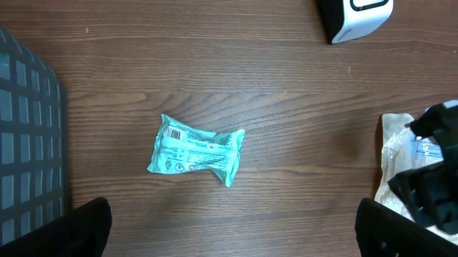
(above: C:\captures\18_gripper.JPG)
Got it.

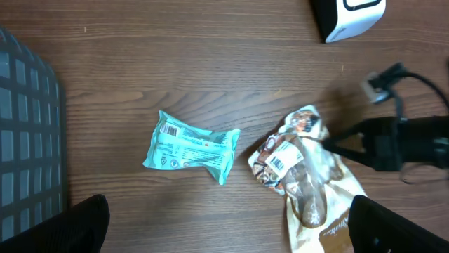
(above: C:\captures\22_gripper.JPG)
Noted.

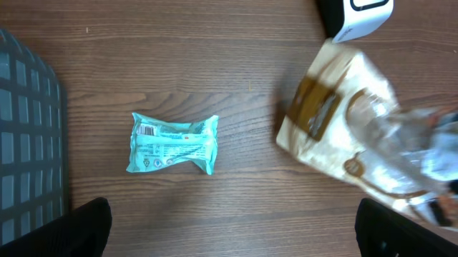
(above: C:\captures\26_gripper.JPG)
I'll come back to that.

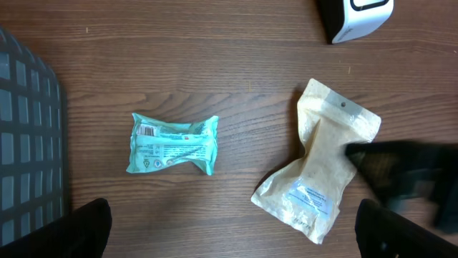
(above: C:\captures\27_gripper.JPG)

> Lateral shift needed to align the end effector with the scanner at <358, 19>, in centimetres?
Right 19.4 centimetres
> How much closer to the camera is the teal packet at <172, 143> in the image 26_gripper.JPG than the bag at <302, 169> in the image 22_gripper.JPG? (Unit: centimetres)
4.9 centimetres
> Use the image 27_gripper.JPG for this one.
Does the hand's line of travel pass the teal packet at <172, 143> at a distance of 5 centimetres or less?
No
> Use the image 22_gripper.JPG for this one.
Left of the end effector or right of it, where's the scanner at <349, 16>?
Right
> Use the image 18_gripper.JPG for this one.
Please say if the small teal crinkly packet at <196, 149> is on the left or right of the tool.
Left
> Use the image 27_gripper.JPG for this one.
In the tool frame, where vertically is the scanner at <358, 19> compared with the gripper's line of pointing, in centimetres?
Up 6.9 centimetres
